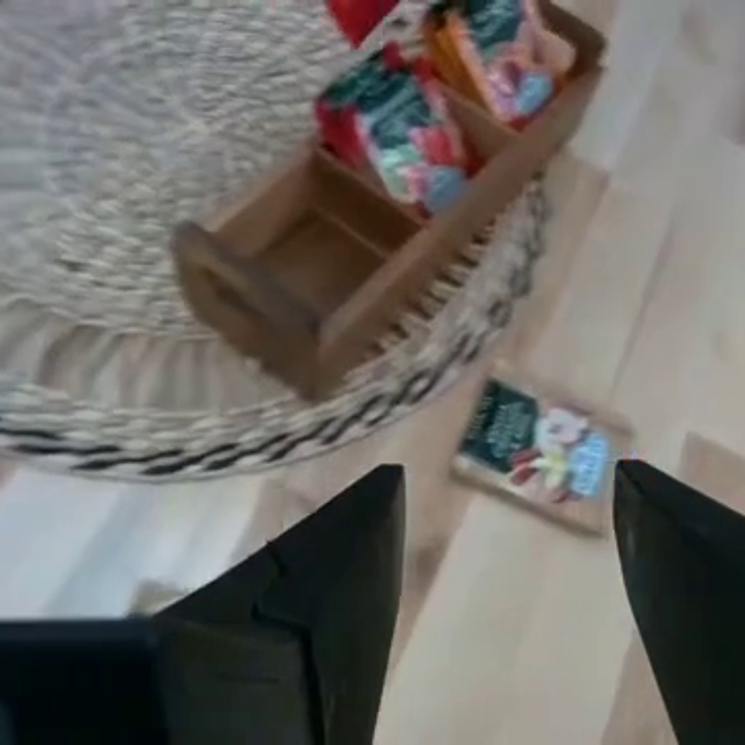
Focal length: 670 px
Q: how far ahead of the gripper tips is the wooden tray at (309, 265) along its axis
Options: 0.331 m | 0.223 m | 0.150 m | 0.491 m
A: 0.223 m
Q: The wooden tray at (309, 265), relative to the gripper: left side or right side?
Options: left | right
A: left
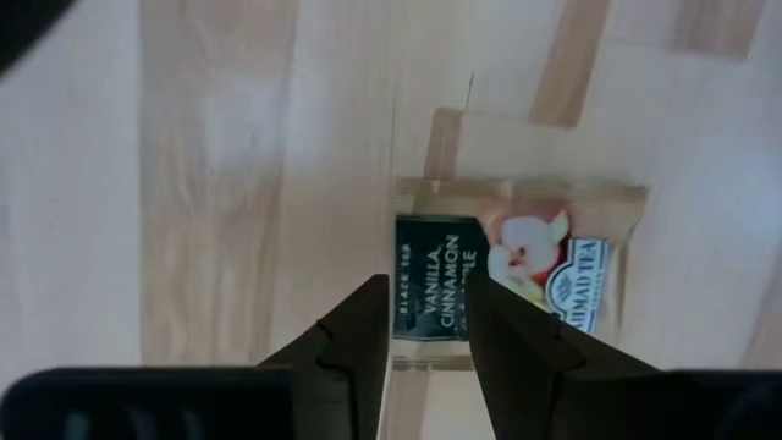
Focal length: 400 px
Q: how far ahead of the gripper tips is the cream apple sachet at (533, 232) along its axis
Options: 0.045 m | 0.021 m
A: 0.021 m
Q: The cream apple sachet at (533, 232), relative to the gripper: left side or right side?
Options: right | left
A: right
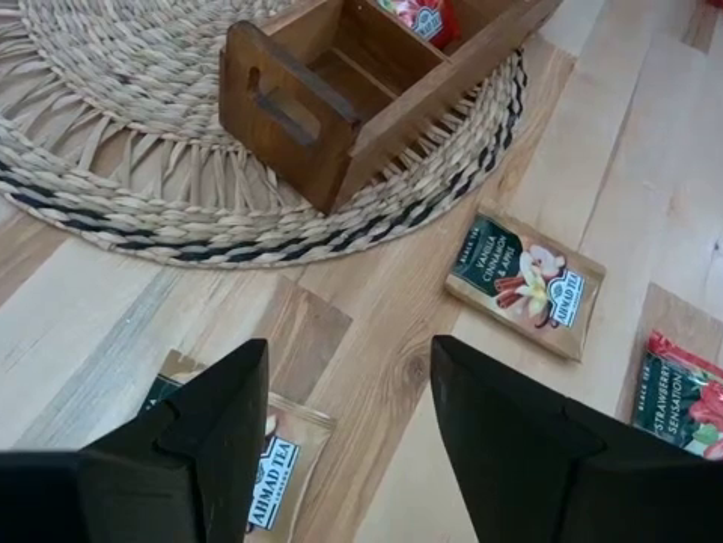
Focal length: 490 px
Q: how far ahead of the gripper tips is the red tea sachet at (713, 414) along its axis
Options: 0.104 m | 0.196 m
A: 0.104 m
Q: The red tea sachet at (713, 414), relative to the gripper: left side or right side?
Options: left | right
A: right
